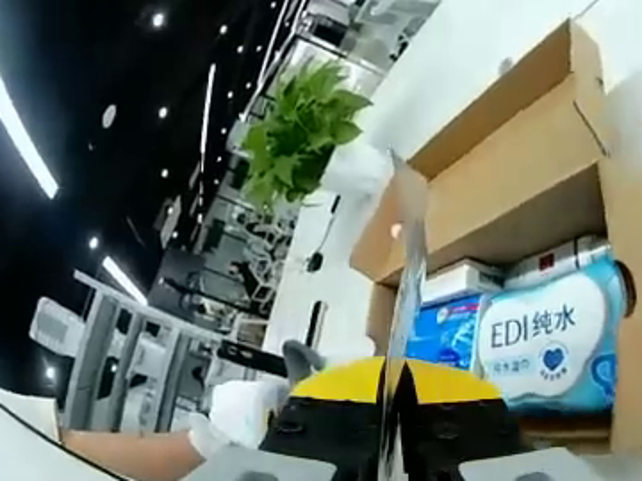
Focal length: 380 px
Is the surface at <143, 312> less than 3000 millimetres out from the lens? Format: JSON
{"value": true}
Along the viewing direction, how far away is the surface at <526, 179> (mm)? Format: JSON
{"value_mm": 228}
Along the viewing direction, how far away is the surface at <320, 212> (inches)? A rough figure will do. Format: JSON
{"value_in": 56}
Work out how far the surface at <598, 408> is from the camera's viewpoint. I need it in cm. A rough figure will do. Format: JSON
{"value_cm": 15}
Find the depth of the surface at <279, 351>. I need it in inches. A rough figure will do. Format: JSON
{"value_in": 52}
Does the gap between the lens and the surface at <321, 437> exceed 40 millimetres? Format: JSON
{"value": true}
